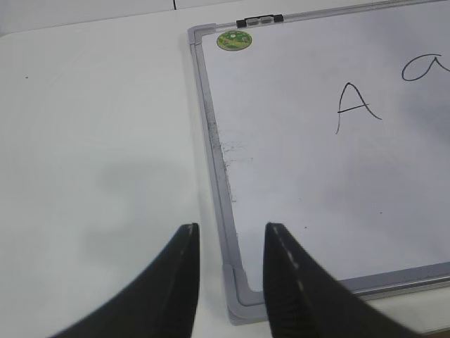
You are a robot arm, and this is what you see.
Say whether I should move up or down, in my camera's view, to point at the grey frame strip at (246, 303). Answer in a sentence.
Going by the hand-eye camera, the hand must shift toward the grey frame strip at (246, 303) down.
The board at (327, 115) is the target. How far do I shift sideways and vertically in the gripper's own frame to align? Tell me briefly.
Shift 12 centimeters to the right and 3 centimeters down.
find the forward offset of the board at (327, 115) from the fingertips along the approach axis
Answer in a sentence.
The forward offset of the board at (327, 115) from the gripper's fingertips along the approach axis is 30 centimeters.
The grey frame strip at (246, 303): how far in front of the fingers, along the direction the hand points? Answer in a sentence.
Ignoring sideways offset, the grey frame strip at (246, 303) is ahead of the fingertips along the tool axis by 12 centimeters.
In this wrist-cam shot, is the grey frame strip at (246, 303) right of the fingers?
Yep.
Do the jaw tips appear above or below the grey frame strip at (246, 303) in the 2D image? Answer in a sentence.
The jaw tips appear above the grey frame strip at (246, 303) in the 2D image.
